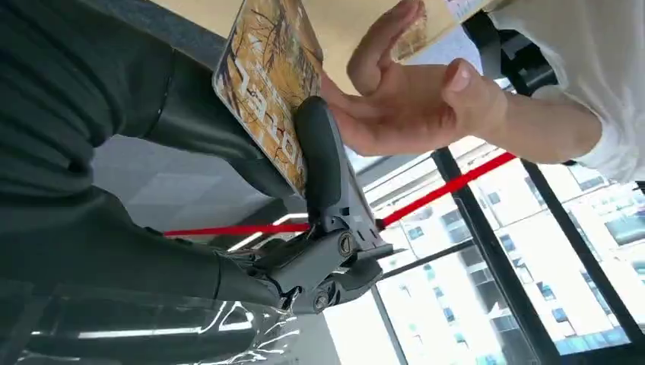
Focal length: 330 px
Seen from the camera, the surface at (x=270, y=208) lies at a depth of 344.2 centimeters.
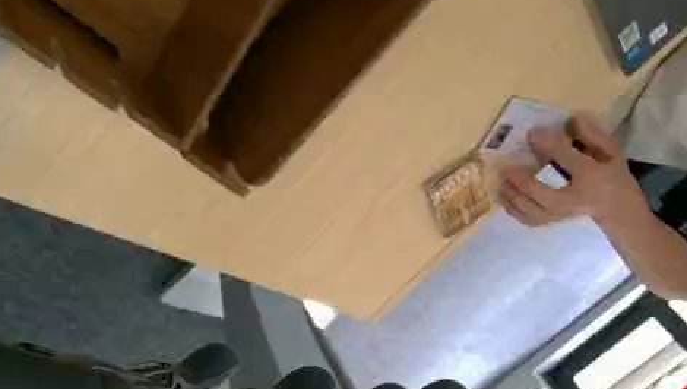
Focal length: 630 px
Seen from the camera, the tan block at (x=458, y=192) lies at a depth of 57.1 centimeters.
